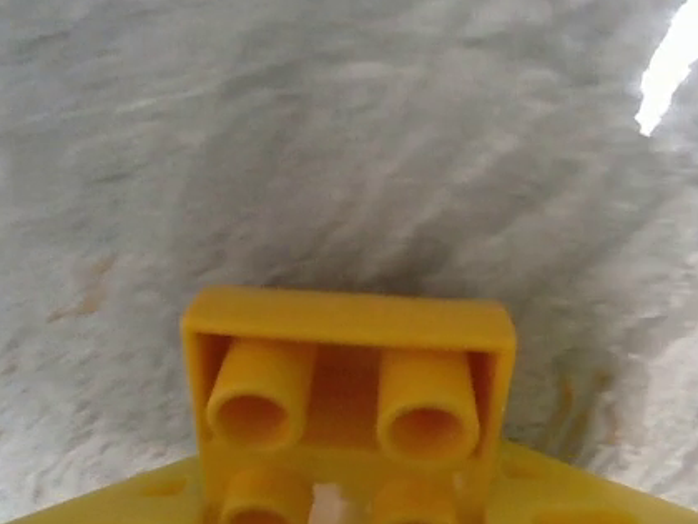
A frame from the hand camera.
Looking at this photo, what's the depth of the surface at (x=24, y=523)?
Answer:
7 cm.
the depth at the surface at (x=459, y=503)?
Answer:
7 cm.
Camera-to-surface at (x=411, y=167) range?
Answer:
7 cm.
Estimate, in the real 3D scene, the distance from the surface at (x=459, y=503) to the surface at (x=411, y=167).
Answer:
4 cm.
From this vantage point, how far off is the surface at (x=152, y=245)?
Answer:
8 cm.
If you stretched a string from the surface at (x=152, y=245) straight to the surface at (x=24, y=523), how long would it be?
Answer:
3 cm.
